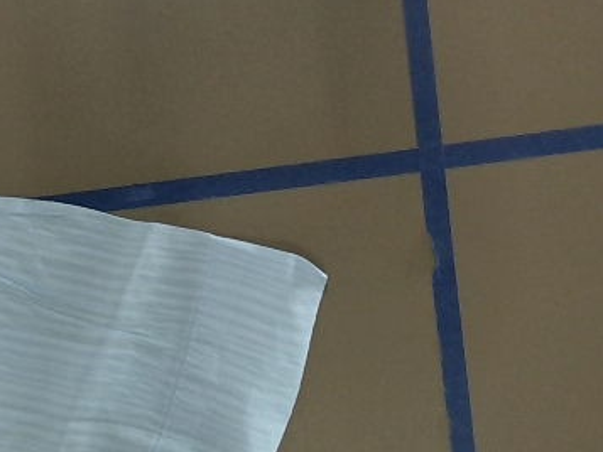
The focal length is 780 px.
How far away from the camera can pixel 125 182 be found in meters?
0.325

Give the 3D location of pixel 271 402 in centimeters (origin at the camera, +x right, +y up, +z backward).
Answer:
(-1.3, -7.3, -32.2)

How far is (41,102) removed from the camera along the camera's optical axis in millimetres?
323

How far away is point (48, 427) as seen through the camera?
12.52 inches

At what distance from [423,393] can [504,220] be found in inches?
3.11

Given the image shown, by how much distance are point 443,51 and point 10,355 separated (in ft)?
0.723

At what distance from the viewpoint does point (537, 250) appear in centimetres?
33.1

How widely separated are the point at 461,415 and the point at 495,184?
0.096 m

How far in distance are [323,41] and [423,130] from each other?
5.5 centimetres

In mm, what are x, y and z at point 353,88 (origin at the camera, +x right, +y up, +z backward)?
(21, 56, -328)

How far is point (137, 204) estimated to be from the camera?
1.068ft

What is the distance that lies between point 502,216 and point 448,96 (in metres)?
0.054

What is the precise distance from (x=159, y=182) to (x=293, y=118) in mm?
62

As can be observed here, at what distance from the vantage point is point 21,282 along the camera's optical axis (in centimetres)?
32.1

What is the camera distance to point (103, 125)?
0.324 metres

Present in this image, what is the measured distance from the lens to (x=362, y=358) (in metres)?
0.329

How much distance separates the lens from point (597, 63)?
1.089 ft

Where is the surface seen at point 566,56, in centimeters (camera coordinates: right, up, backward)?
(10.6, 6.8, -33.2)
